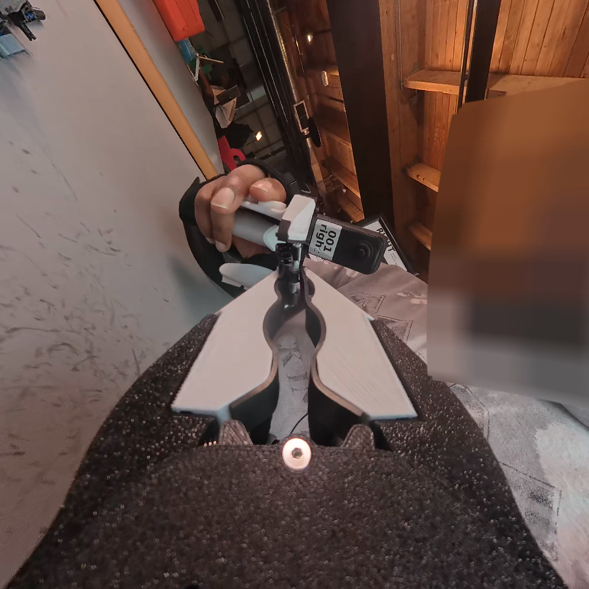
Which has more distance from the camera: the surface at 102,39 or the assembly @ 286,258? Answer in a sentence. Between the assembly @ 286,258 and the surface at 102,39, the more distant from the lens is the surface at 102,39.
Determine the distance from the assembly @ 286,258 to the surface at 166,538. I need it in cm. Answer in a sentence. The segment joining the assembly @ 286,258 and the surface at 166,538 has a length of 10.4 centimeters.
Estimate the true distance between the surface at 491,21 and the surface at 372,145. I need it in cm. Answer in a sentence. Taking depth into account, the surface at 491,21 and the surface at 372,145 are 196.5 centimeters apart.
